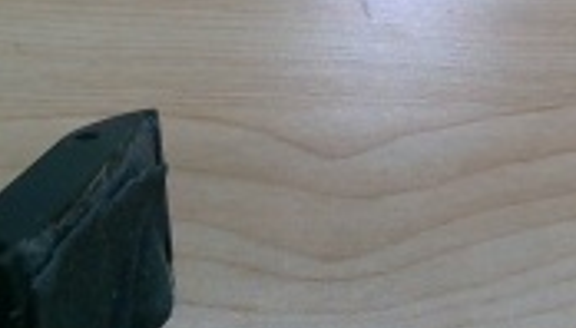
> Is the spot at pixel (567, 11) nearer than 13 inches to the camera or not? Yes or no?
Yes
> Is the spot at pixel (77, 74) nearer than 4 inches to the camera or not? Yes or no?
No
> Is the spot at pixel (173, 41) nearer than 13 inches to the camera or not? Yes or no?
Yes
> Is the spot at pixel (11, 157) nearer than 10 inches to the camera or not? Yes or no?
Yes
> Is the spot at pixel (392, 91) nearer than 3 inches to the camera or not? Yes or no?
No
> Is the spot at pixel (163, 246) nearer than 3 inches to the camera or not? Yes or no?
No
